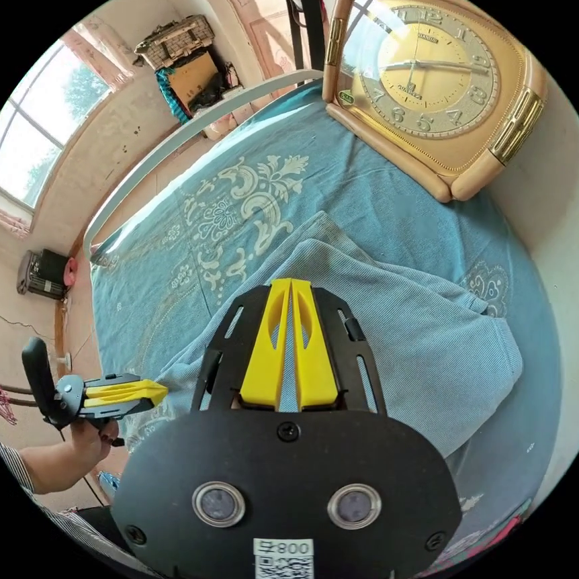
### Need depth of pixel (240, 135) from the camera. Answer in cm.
53.2cm.

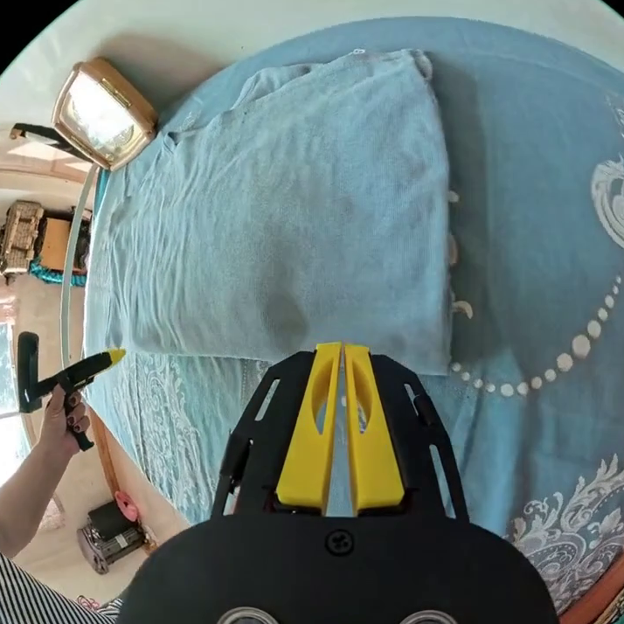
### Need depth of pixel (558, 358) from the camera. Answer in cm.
18.5cm.

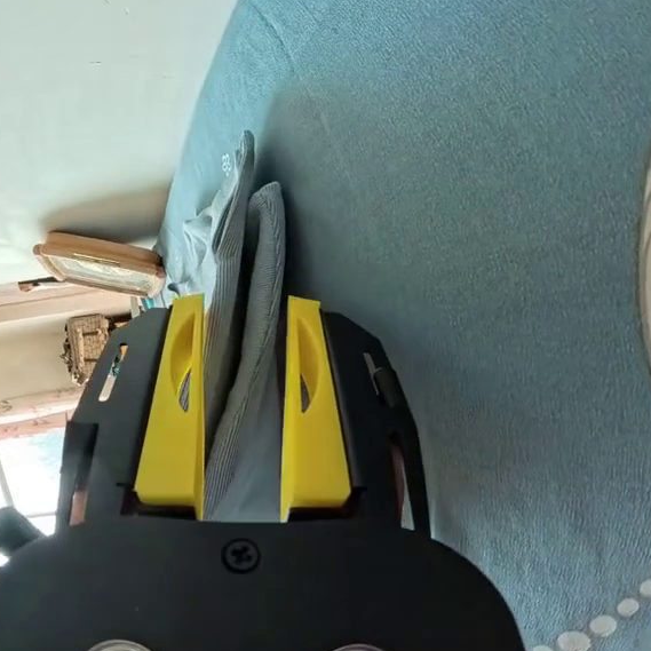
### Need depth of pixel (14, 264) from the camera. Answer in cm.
94.8cm.

